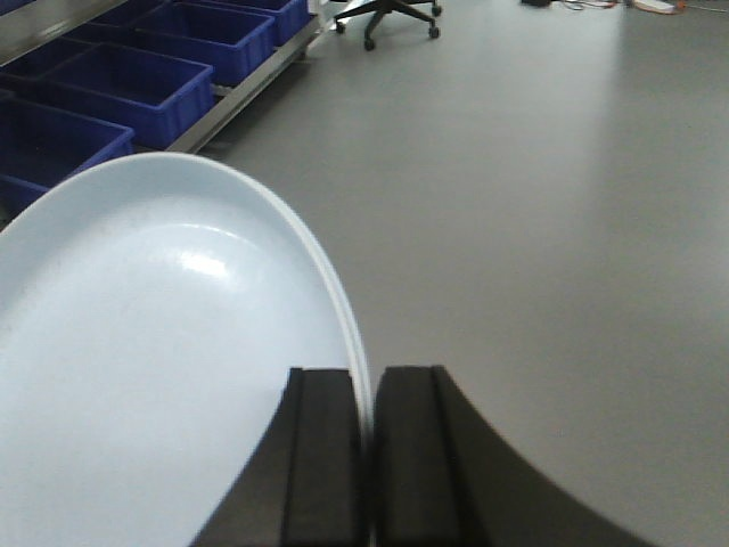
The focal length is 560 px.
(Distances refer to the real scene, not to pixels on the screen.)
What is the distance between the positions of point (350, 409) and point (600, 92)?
2470 millimetres

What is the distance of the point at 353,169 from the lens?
2088 millimetres

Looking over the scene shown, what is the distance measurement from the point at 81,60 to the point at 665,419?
2.13m

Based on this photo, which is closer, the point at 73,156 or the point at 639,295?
the point at 639,295

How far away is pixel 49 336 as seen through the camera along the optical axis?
20.0cm

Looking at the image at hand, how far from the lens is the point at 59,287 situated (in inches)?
8.22

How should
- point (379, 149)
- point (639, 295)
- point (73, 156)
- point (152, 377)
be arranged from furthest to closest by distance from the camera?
point (379, 149) > point (73, 156) > point (639, 295) > point (152, 377)

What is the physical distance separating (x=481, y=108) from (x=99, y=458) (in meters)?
2.30

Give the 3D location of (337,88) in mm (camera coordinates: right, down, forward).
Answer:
(-127, -786, 2652)

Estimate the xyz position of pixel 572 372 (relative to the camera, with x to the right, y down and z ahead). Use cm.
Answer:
(47.7, 26.9, 130.5)

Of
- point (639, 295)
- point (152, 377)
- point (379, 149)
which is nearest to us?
point (152, 377)

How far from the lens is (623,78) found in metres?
2.35

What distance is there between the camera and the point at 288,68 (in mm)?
2903

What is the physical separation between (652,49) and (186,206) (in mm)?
2810

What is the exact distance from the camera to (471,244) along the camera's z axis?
66.32 inches

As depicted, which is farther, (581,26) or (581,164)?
(581,26)

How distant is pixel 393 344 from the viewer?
4.690 ft

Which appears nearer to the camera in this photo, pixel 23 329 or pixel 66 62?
pixel 23 329

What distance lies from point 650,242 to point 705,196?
0.943 ft

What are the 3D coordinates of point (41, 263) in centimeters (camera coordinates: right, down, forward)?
(-11.9, 0.3, 21.0)

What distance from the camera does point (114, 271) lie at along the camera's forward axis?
0.20 m

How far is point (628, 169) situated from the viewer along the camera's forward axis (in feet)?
6.12

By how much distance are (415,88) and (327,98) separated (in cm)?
40.0
